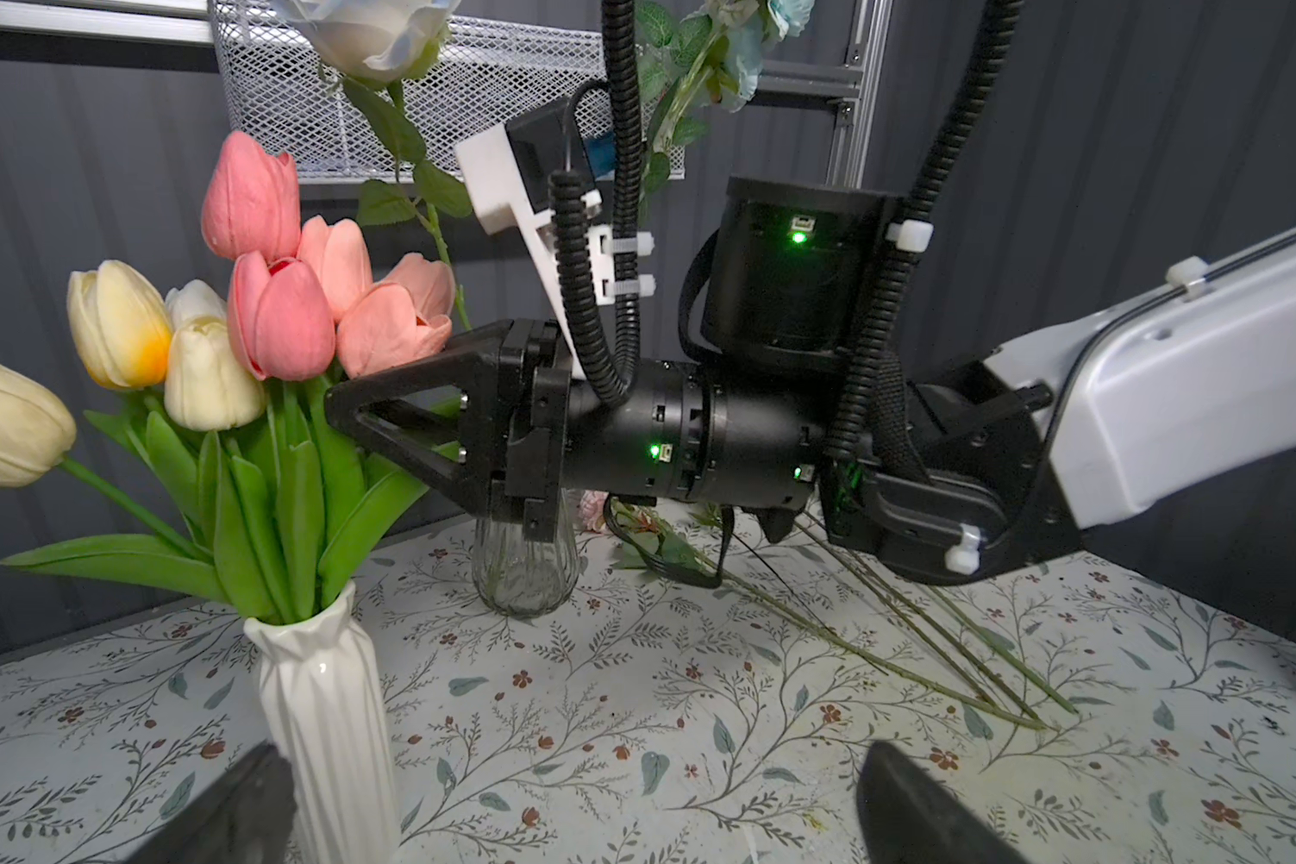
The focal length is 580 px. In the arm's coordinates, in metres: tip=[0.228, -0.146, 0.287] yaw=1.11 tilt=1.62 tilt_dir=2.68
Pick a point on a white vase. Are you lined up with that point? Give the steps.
White vase: pixel (319, 667)
Spot straight below the gripper: below the image
Offset right in the image ~ -0.124 m
Offset up in the image ~ 0.149 m
Image right, in the arm's axes = (cos(yaw), sin(yaw)) = (cos(1.11), sin(1.11)) = (0.445, 0.896)
Image up, in the arm's axes = (-sin(yaw), cos(yaw)) = (-0.896, 0.445)
Move = offset right * image right + offset up * image up = -0.124 * (0.445, 0.896) + 0.149 * (-0.896, 0.445) = (-0.189, -0.045) m
New position = tip + move = (0.228, -0.146) + (-0.189, -0.045) = (0.039, -0.191) m
Length of the move = sqrt((-0.189)**2 + (-0.045)**2) = 0.194 m
Lined up (within 0.02 m)? 0.194 >= 0.02, so no
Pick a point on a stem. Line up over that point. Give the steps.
Stem: pixel (72, 466)
Spot straight below the gripper: below the image
Offset right in the image ~ -0.179 m
Offset up in the image ~ 0.121 m
Image right, in the arm's axes = (cos(yaw), sin(yaw)) = (cos(1.11), sin(1.11)) = (0.445, 0.896)
Image up, in the arm's axes = (-sin(yaw), cos(yaw)) = (-0.896, 0.445)
Move = offset right * image right + offset up * image up = -0.179 * (0.445, 0.896) + 0.121 * (-0.896, 0.445) = (-0.188, -0.107) m
New position = tip + move = (0.228, -0.146) + (-0.188, -0.107) = (0.040, -0.253) m
Length of the move = sqrt((-0.188)**2 + (-0.107)**2) = 0.216 m
Lined up already (within 0.02 m)? 0.216 >= 0.02, so no
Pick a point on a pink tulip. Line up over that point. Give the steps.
Pink tulip: pixel (250, 211)
Spot straight below the gripper: below the image
Offset right in the image ~ -0.120 m
Offset up in the image ~ 0.170 m
Image right, in the arm's axes = (cos(yaw), sin(yaw)) = (cos(1.11), sin(1.11)) = (0.445, 0.896)
Image up, in the arm's axes = (-sin(yaw), cos(yaw)) = (-0.896, 0.445)
Move = offset right * image right + offset up * image up = -0.120 * (0.445, 0.896) + 0.170 * (-0.896, 0.445) = (-0.206, -0.032) m
New position = tip + move = (0.228, -0.146) + (-0.206, -0.032) = (0.022, -0.178) m
Length of the move = sqrt((-0.206)**2 + (-0.032)**2) = 0.208 m
Lined up already (within 0.02 m)? 0.208 >= 0.02, so no
